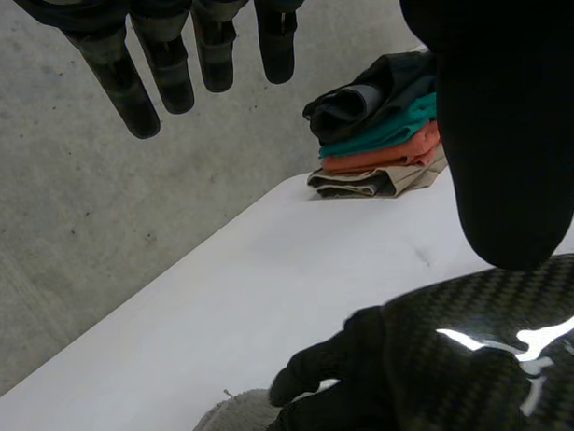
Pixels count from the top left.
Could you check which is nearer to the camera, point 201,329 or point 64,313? Point 201,329
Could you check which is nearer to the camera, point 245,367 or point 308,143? Point 245,367
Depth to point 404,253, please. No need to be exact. Around 44 centimetres
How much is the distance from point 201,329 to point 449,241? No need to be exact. Around 32 centimetres
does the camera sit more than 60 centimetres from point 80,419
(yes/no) No
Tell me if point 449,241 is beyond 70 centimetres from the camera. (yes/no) No
